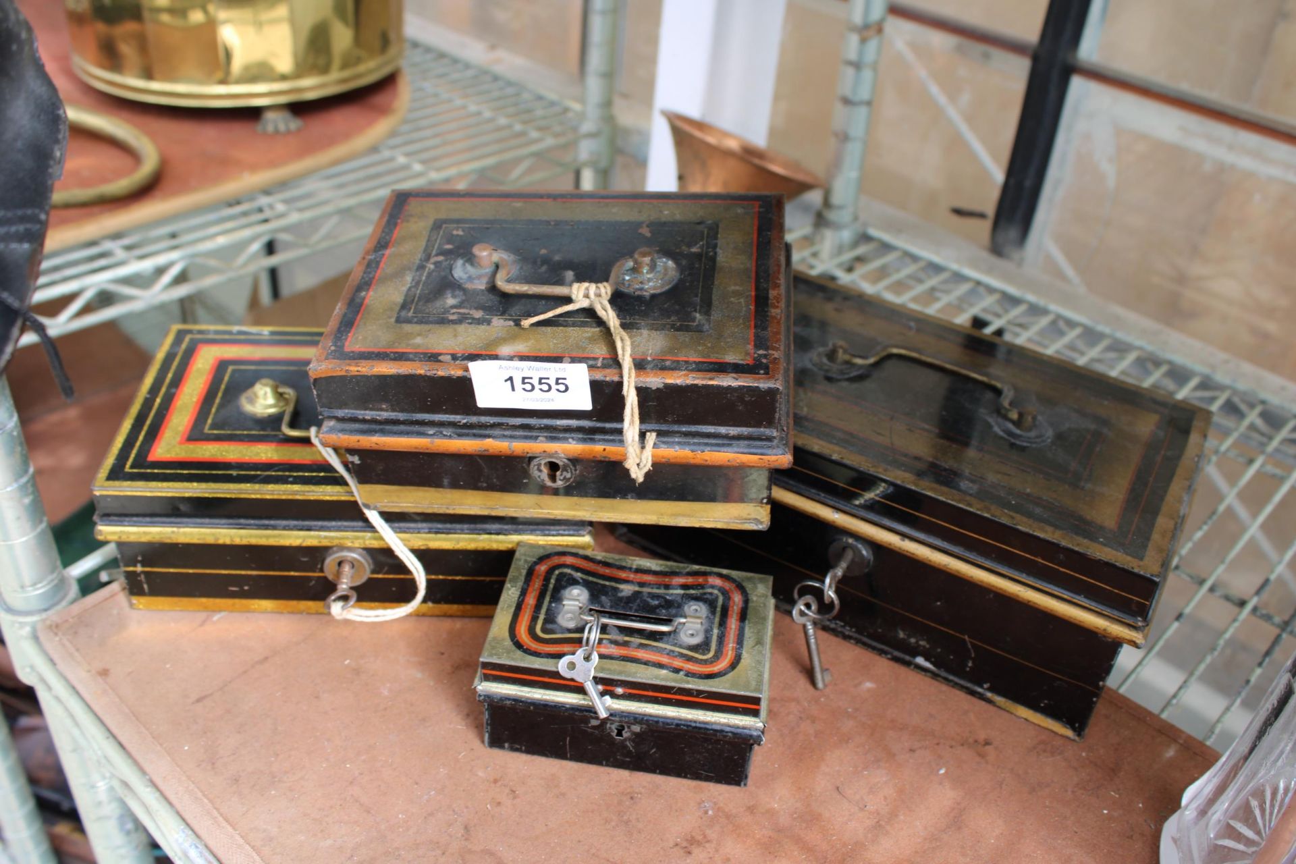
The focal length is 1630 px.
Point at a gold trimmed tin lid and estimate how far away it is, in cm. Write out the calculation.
Pixel: (244, 449)
Opposite edges: (127, 415), (582, 535)
Size in pixels = √((582 − 127)² + (535 − 415)²) = 471 px
Physical size ≈ 20.6 cm
Distance = focal length × physical size ÷ size in pixels = 1630 × 20.6 ÷ 471 = 71.3 cm
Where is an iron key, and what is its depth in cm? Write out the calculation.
Pixel: (811, 639)
Opposite edges: (802, 597), (822, 688)
Size in pixels = √((822 − 802)² + (688 − 597)²) = 93 px
Physical size ≈ 4.0 cm
Distance = focal length × physical size ÷ size in pixels = 1630 × 4.0 ÷ 93 = 70.1 cm
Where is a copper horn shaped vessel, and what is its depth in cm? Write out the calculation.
Pixel: (731, 162)
Opposite edges: (676, 144), (821, 185)
Size in pixels = √((821 − 676)² + (185 − 144)²) = 151 px
Physical size ≈ 8.0 cm
Distance = focal length × physical size ÷ size in pixels = 1630 × 8.0 ÷ 151 = 86.4 cm
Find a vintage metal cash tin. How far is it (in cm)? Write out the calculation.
Pixel: (970, 504)
Opposite edges: (798, 422), (1156, 590)
Size in pixels = √((1156 − 798)² + (590 − 422)²) = 395 px
Physical size ≈ 16.9 cm
Distance = focal length × physical size ÷ size in pixels = 1630 × 16.9 ÷ 395 = 69.7 cm
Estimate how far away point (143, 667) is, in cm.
71.0
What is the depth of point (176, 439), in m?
0.720
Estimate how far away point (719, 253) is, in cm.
70.2
